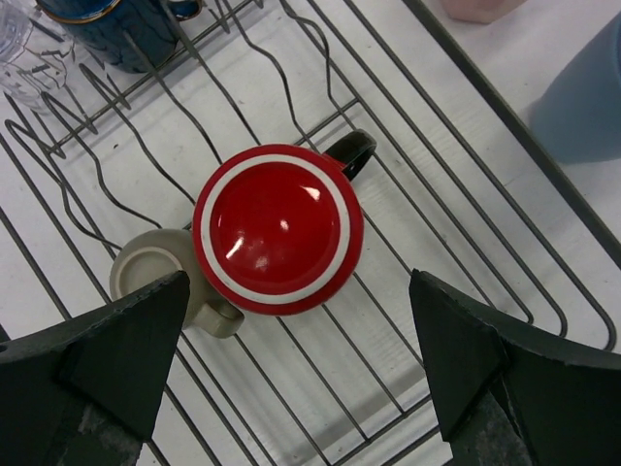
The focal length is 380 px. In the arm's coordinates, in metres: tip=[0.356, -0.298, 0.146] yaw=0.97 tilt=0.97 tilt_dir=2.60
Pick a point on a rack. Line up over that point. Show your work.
Rack: pixel (322, 385)
Where the gripper would land: (302, 296)
Offset right in the picture: about 0.004 m
Offset up in the picture: about -0.068 m
Picture right, in the arm's axes = (cos(yaw), sin(yaw)) = (cos(0.97), sin(0.97)) = (0.565, 0.825)
Picture up, in the arm's axes = (-sin(yaw), cos(yaw)) = (-0.825, 0.565)
Move = offset right * picture right + offset up * picture up = 0.004 * (0.565, 0.825) + (-0.068) * (-0.825, 0.565) = (0.058, -0.035) m
Target = tip + move = (0.356, -0.298) + (0.058, -0.035) = (0.414, -0.333) m
Length of the move = sqrt(0.058^2 + (-0.035)^2) = 0.068 m
Lined up before moving (within 0.02 m)? 0.068 >= 0.02, so no
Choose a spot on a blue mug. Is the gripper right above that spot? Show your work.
Blue mug: pixel (98, 23)
Where the gripper would land: (302, 296)
Offset right in the picture: about -0.120 m
Offset up in the picture: about 0.154 m
Picture right, in the arm's axes = (cos(yaw), sin(yaw)) = (cos(0.97), sin(0.97)) = (0.565, 0.825)
Picture up, in the arm's axes = (-sin(yaw), cos(yaw)) = (-0.825, 0.565)
Move = offset right * picture right + offset up * picture up = -0.120 * (0.565, 0.825) + 0.154 * (-0.825, 0.565) = (-0.195, -0.012) m
Target = tip + move = (0.356, -0.298) + (-0.195, -0.012) = (0.161, -0.310) m
Length of the move = sqrt((-0.195)^2 + (-0.012)^2) = 0.195 m
Lined up (within 0.02 m)? 0.195 >= 0.02, so no
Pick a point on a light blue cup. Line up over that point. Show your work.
Light blue cup: pixel (576, 116)
Where the gripper would land: (302, 296)
Offset right in the picture: about 0.151 m
Offset up in the picture: about 0.100 m
Picture right, in the arm's axes = (cos(yaw), sin(yaw)) = (cos(0.97), sin(0.97)) = (0.565, 0.825)
Picture up, in the arm's axes = (-sin(yaw), cos(yaw)) = (-0.825, 0.565)
Move = offset right * picture right + offset up * picture up = 0.151 * (0.565, 0.825) + 0.100 * (-0.825, 0.565) = (0.003, 0.181) m
Target = tip + move = (0.356, -0.298) + (0.003, 0.181) = (0.359, -0.117) m
Length of the move = sqrt(0.003^2 + 0.181^2) = 0.181 m
Lined up before moving (within 0.02 m)? 0.181 >= 0.02, so no
